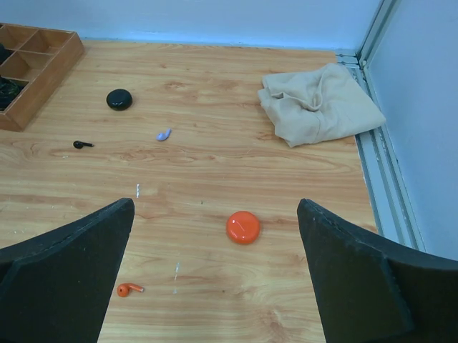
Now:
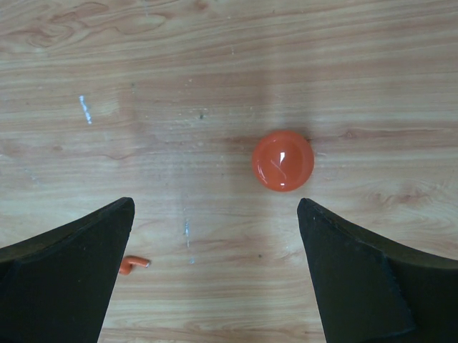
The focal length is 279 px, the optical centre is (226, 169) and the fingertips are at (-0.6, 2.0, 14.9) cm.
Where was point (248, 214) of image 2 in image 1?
[220, 260]
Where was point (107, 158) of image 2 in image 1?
[140, 217]
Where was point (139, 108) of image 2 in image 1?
[168, 194]
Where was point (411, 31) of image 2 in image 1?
[305, 181]
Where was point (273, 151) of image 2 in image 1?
[239, 219]
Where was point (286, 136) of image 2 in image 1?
[247, 213]
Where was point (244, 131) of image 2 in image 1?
[223, 213]
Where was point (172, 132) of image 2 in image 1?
[184, 208]
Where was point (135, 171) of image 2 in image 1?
[155, 226]
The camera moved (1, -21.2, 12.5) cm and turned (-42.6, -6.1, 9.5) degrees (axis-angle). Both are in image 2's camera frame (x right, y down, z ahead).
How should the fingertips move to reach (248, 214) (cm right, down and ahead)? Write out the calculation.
In image 1: (220, 260)
Lens distortion: small
With the camera's turn undone = (220, 260) rotated by (42.6, 6.1, -9.5) degrees = (249, 39)
Disparity in y = 39 − 214 = -175 px
Pixels from centre = 39 − 169 = -130 px
Depth = (focal length × move down − pixels from centre × move ahead) / disparity = (279 × (-21.2) − (-130) × 12.5) / (-175) = (-5914.8 − (-1625)) / (-175) = -4289.8 / (-175) = 24.5 cm
Right of the camera = (x − centre x) × depth / focal length = (248 − 226) × 24.5 / 279 = 1.9 cm
Down from the camera = (y − centre y) × depth / focal length = (214 − 169) × 24.5 / 279 = 4.0 cm
From the fingertips = (right, down, depth) − fingertips = (1.9, 4.0, 24.5) − (-0.6, 2.0, 14.9) = (2.5, 2.0, 9.6) cm
Is that point where the fingertips would close? no
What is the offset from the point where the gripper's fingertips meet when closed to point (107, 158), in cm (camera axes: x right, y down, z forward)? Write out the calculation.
In image 1: (140, 217)
Lens distortion: small
With the camera's turn undone = (140, 217) rotated by (42.6, 6.1, -9.5) degrees = (153, 6)
Disparity in y = 6 − 158 = -152 px
Pixels from centre = 6 − 169 = -163 px
Depth = (focal length × move down − pixels from centre × move ahead) / disparity = (279 × (-21.2) − (-163) × 12.5) / (-152) = (-5914.8 − (-2037.5)) / (-152) = -3877.3 / (-152) = 25.5 cm
Right of the camera = (x − centre x) × depth / focal length = (107 − 226) × 25.5 / 279 = -10.9 cm
Down from the camera = (y − centre y) × depth / focal length = (158 − 169) × 25.5 / 279 = -1.0 cm
From the fingertips = (right, down, depth) − fingertips = (-10.9, -1.0, 25.5) − (-0.6, 2.0, 14.9) = (-10.3, -3.0, 10.6) cm
Is that point where the fingertips would close? no
